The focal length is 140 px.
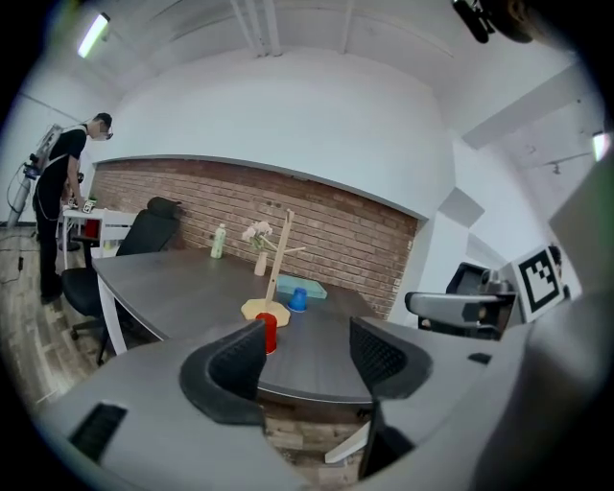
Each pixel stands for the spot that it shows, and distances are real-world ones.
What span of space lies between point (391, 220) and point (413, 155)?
0.526 metres

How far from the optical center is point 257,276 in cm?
76.6

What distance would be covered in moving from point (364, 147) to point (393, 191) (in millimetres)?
365

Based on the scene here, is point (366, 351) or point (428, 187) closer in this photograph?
point (366, 351)

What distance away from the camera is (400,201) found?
2.817 feet

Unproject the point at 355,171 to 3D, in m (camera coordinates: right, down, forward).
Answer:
(0.305, -0.481, 0.855)

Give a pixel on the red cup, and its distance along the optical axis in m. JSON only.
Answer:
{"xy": [270, 332], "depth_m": 0.288}

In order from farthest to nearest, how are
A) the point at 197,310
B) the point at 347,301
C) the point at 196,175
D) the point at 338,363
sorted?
the point at 196,175, the point at 347,301, the point at 197,310, the point at 338,363

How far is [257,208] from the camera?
1.010m

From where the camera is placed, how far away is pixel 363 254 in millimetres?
1012

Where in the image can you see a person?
(58, 191)

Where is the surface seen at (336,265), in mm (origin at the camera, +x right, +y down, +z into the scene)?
(199, 144, 1016)

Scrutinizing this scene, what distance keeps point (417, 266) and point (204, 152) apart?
180.8 cm

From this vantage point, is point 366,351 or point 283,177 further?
point 283,177

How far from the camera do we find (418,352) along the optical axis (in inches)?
1.55

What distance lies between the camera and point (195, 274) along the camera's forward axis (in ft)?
1.728

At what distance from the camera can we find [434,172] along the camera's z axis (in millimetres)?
841

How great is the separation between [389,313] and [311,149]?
136.2 centimetres

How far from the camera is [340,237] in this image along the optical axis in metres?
1.010
